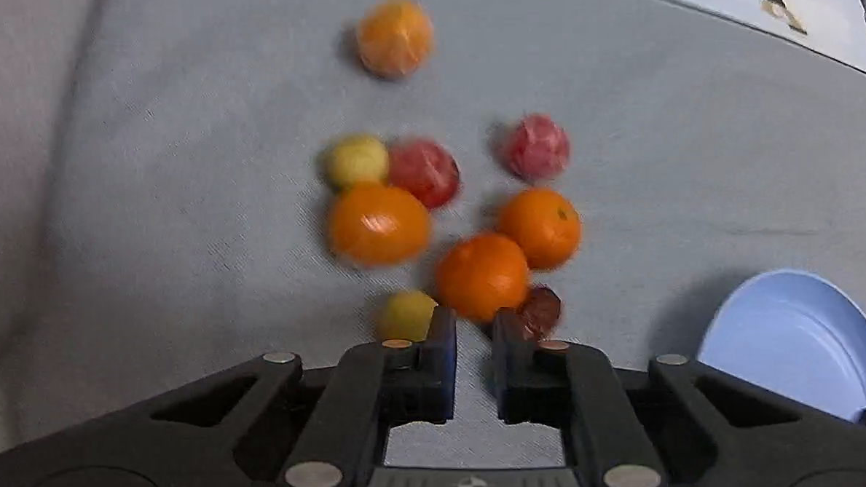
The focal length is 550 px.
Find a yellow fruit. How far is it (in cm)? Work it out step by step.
Position in the image: (356, 161)
Edges: (325, 168), (388, 154)
Apparent size = √((388 - 325)² + (168 - 154)²) = 65 px
Real size ≈ 2.7 cm
Distance = focal length · real size / apparent size = 550 · 2.7 / 65 = 22.8 cm
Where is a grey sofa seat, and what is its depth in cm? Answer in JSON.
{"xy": [711, 153], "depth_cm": 33.0}
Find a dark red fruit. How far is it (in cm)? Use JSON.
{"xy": [540, 311], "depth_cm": 22.1}
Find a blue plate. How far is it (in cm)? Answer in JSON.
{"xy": [806, 350], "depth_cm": 26.8}
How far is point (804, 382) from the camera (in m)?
0.258
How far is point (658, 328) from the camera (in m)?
0.252
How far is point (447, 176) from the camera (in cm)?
23.2
